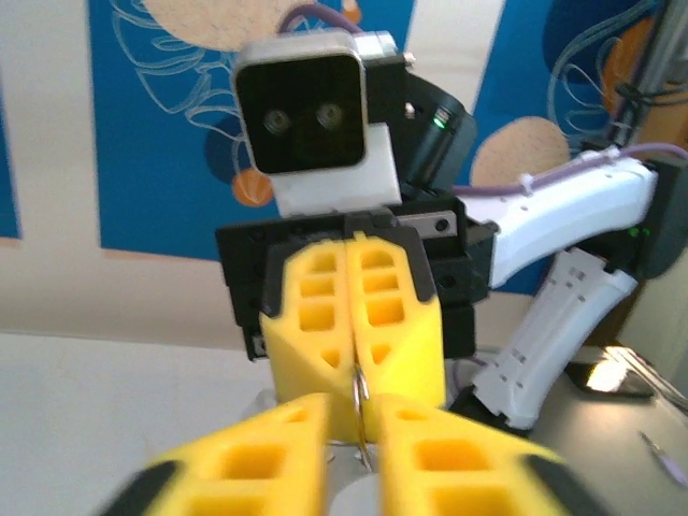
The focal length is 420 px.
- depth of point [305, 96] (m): 0.141
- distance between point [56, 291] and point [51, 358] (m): 0.130
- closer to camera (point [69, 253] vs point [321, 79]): point [321, 79]
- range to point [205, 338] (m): 0.761
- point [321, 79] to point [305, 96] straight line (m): 0.008
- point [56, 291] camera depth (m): 0.689
